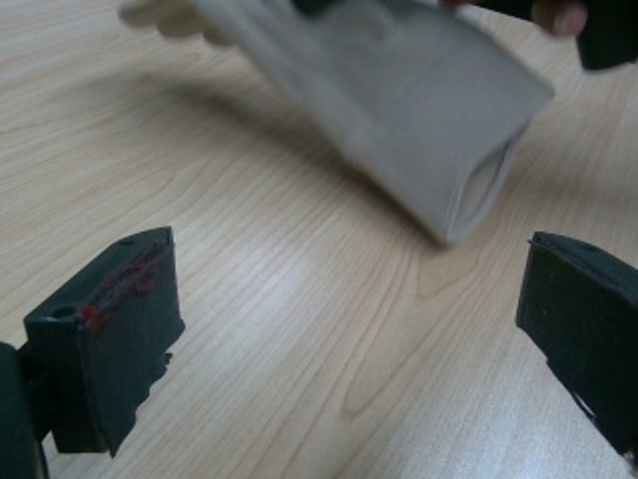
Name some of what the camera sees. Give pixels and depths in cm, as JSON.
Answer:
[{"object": "beige glove", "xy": [405, 110], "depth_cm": 18.9}]

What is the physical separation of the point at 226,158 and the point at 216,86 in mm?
79

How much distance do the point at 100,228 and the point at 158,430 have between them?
9.5 cm

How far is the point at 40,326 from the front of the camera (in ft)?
0.204

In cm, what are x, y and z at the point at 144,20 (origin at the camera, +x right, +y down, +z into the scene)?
(-9.4, -11.7, 22.9)

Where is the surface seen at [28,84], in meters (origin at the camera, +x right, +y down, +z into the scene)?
(-0.179, -0.095, 0.261)

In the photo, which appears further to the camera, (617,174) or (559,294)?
(617,174)

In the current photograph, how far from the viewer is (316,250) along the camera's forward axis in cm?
18.9

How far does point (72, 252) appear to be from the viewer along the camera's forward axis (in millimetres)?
174

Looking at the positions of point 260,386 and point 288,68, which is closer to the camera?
point 260,386

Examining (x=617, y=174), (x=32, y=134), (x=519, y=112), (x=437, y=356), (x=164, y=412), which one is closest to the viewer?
(x=164, y=412)

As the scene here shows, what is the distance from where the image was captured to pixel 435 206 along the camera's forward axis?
0.189m

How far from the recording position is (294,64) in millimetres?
194

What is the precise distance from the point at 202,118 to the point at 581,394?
22.9cm

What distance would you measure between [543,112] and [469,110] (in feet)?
0.472

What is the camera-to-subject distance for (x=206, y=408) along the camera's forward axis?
0.448 ft

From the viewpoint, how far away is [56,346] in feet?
0.207

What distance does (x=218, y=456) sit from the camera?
127 millimetres
